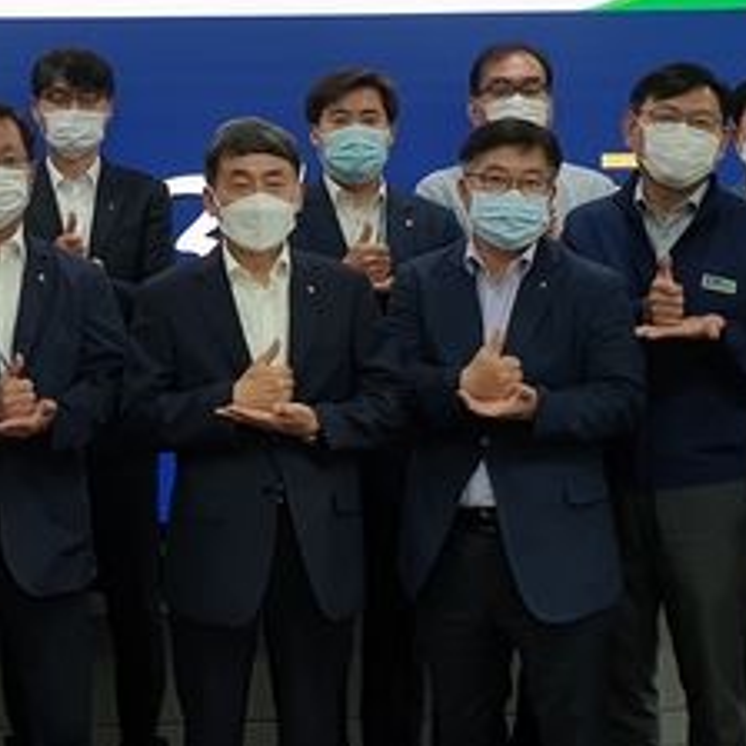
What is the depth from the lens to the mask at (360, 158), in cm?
350.0
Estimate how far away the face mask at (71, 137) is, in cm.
388.0
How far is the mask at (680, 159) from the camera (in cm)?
324.0
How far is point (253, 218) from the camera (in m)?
3.02
